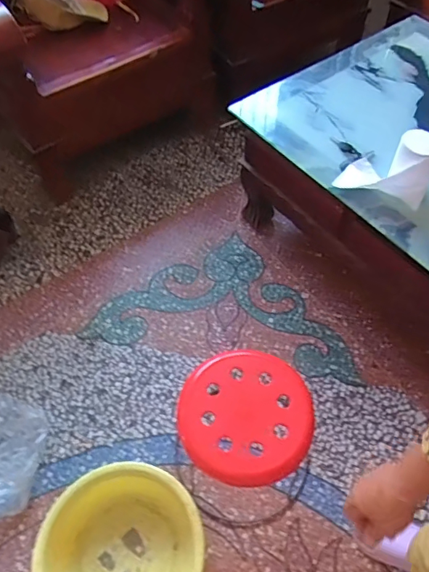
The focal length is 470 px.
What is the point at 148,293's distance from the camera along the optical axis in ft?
4.731

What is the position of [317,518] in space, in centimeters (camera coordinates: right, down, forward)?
(24.0, 53.9, 110.5)

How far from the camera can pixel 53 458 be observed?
1182 mm

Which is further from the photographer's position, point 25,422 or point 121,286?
point 121,286

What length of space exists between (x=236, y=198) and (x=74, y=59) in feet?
2.249

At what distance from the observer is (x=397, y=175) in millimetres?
1007

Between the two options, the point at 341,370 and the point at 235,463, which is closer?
the point at 235,463

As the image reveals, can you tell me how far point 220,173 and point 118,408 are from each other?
0.894 meters

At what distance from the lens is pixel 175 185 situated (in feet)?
5.455

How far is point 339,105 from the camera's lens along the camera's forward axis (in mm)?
1238

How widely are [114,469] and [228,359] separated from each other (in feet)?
1.223

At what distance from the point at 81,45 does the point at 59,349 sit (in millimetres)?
948

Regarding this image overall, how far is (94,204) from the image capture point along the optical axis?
1.620 metres

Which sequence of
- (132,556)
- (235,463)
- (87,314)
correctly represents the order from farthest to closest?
(87,314) → (132,556) → (235,463)

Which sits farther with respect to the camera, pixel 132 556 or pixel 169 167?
pixel 169 167

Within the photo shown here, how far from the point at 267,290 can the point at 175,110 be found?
71.3cm

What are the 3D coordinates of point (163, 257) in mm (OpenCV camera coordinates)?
(-164, -90, 1506)

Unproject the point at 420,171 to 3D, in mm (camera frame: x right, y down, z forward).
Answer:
(445, -247, 1000)

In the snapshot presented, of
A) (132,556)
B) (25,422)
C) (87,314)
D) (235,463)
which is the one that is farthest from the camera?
(87,314)

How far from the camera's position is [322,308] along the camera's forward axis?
1403mm

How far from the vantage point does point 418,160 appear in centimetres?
98.7

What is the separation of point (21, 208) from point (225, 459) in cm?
115.5

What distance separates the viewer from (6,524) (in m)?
1.103
